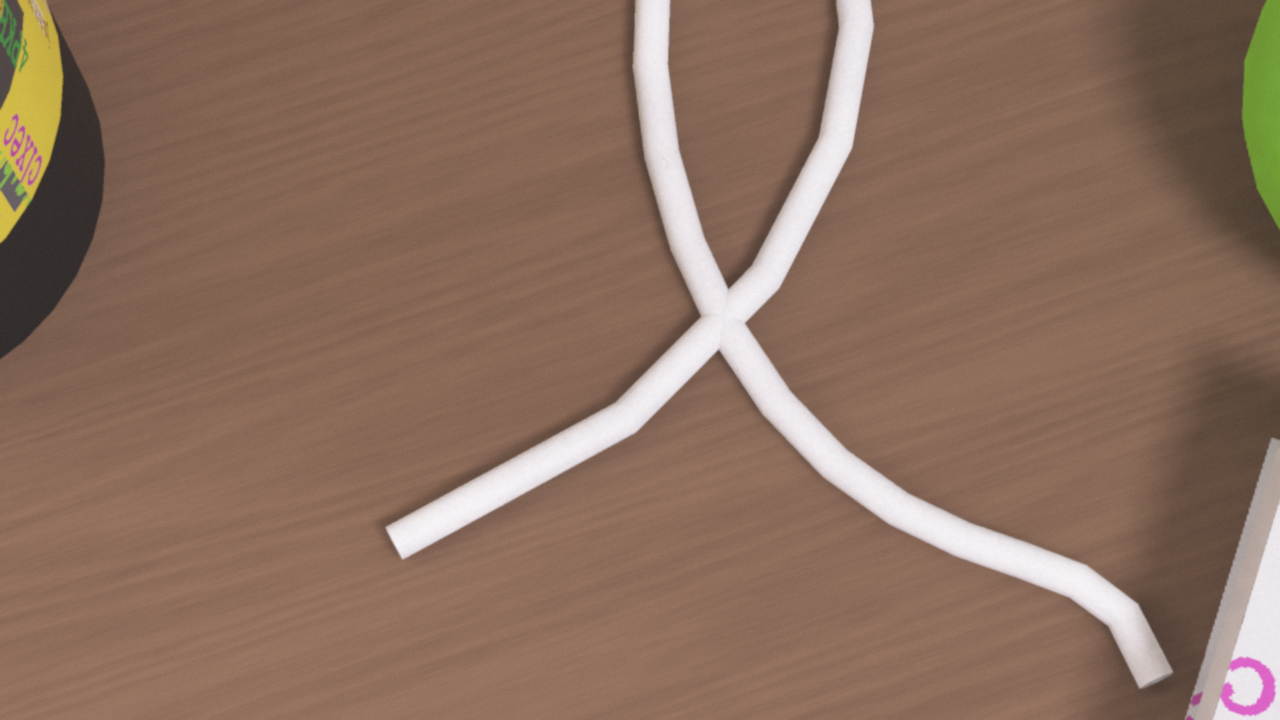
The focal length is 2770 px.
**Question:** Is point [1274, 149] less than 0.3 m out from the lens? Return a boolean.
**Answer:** False

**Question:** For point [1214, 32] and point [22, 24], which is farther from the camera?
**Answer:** Point [1214, 32].

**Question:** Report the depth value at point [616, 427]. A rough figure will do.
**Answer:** 0.49 m.

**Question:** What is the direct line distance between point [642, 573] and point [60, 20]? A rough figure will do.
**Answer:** 0.15 m.

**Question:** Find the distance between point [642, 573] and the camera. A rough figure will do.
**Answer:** 0.49 m.

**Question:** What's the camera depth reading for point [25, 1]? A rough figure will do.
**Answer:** 0.45 m.

